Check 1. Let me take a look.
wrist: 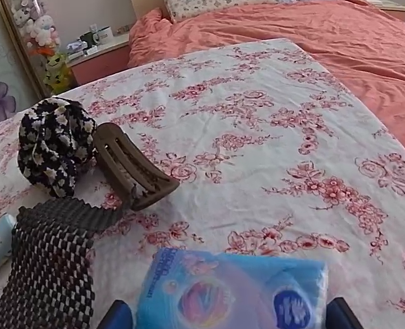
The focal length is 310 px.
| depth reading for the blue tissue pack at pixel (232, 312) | 10cm. |
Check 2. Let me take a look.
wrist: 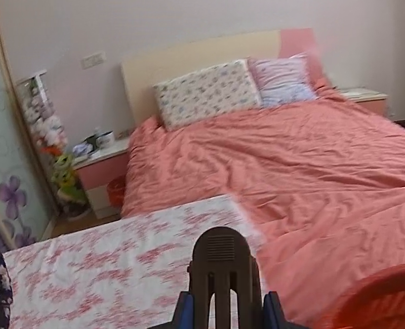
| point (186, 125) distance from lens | 206cm. |
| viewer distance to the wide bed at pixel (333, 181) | 104cm. |
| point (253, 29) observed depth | 226cm. |
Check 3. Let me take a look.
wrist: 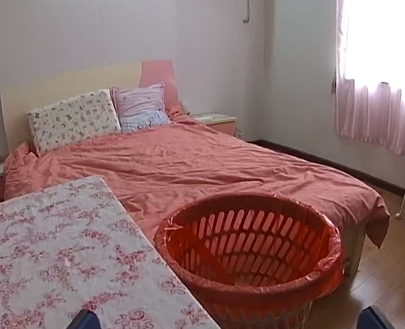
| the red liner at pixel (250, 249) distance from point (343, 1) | 264cm. |
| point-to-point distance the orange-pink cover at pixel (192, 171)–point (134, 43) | 164cm. |
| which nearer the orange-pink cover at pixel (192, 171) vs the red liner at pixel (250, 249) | The red liner. |
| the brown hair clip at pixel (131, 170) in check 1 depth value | 20cm. |
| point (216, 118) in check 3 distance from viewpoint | 288cm. |
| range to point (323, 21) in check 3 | 261cm. |
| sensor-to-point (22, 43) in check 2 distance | 203cm. |
